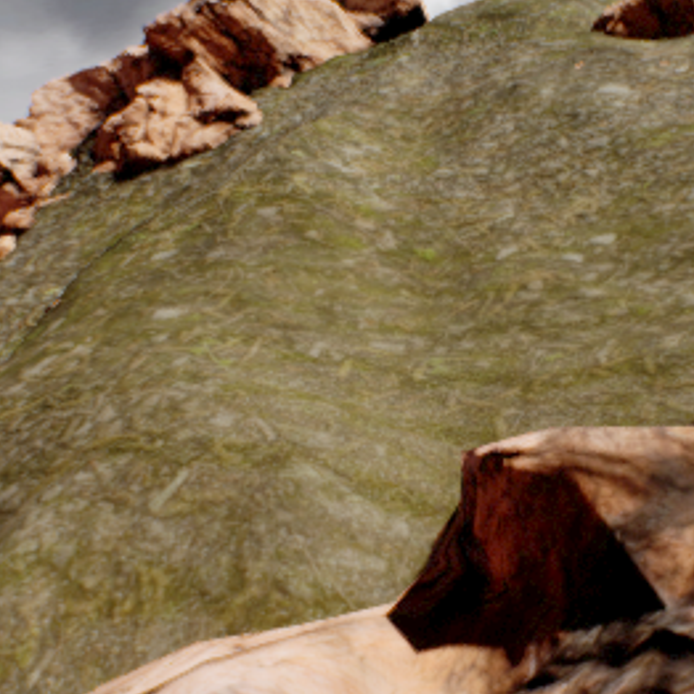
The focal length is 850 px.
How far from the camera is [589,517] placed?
10166 millimetres

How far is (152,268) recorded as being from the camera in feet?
109

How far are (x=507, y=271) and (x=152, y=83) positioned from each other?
5630 centimetres

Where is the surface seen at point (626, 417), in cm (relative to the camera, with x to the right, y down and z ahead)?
(600, 148, 1744)

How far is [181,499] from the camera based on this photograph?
1659 cm

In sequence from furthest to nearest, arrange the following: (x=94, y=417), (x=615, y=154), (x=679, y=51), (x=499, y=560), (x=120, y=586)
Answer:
1. (x=679, y=51)
2. (x=615, y=154)
3. (x=94, y=417)
4. (x=120, y=586)
5. (x=499, y=560)

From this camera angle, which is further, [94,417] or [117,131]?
[117,131]

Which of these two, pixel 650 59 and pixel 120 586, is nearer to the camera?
pixel 120 586

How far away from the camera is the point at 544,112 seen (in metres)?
44.1

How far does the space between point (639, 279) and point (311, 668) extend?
57.9 feet

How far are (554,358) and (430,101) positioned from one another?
129 ft

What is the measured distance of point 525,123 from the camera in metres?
43.9

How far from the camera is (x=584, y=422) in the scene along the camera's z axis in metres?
17.8

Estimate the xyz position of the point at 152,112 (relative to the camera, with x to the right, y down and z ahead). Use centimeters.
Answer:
(-1578, -1968, 7360)

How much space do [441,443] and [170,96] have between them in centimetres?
6275

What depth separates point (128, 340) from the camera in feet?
84.3

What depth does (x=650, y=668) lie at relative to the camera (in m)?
7.84

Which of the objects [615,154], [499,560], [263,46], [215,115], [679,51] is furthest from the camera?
[263,46]

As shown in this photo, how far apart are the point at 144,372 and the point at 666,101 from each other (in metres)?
29.8

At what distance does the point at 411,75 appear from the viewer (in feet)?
213

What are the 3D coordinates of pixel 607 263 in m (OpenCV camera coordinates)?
(8.50, -2.71, 26.47)

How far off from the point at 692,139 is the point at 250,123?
1676 inches

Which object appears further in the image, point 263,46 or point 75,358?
point 263,46
